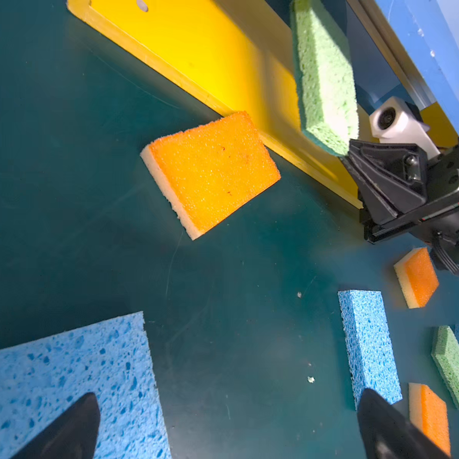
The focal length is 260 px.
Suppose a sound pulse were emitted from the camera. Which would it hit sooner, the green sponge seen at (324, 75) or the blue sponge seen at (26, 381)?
the blue sponge
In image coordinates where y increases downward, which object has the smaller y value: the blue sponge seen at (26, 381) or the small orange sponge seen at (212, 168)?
the small orange sponge
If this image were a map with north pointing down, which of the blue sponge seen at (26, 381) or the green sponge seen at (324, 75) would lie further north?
the blue sponge
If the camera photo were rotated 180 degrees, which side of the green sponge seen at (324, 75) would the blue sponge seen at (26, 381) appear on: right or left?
right
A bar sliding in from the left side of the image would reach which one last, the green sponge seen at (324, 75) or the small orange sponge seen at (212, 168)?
the green sponge
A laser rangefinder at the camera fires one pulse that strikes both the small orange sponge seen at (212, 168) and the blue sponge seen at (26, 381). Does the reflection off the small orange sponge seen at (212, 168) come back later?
yes
